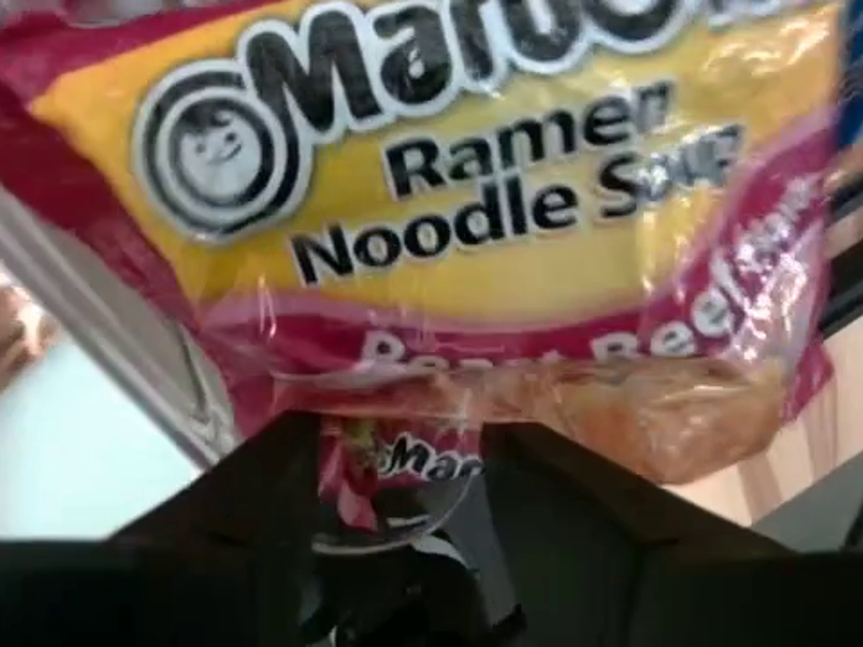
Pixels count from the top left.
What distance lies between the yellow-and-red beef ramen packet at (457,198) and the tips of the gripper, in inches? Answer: 2.0
